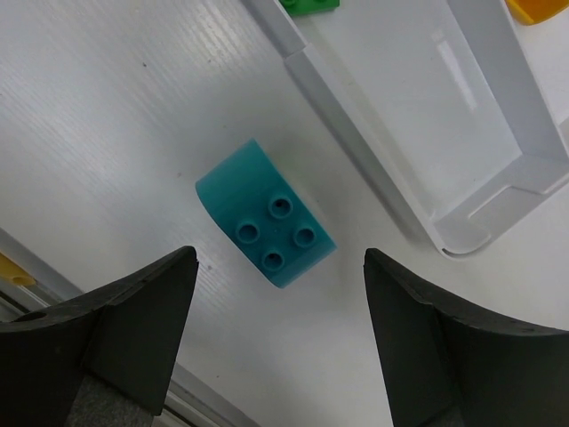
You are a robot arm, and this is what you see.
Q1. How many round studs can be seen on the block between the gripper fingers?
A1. Four

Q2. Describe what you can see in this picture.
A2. A teal toy building block lies on a pale surface between two dark gripper fingers, with a white tray beside it and parts of green, orange and yellow objects at the edges.

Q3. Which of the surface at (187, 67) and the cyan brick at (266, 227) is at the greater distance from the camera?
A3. The surface at (187, 67)

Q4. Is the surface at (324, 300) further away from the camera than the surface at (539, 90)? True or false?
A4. True

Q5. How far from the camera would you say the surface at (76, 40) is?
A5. 154 millimetres

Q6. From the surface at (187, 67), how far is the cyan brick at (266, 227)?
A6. 90 millimetres

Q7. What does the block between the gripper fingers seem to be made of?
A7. Plastic

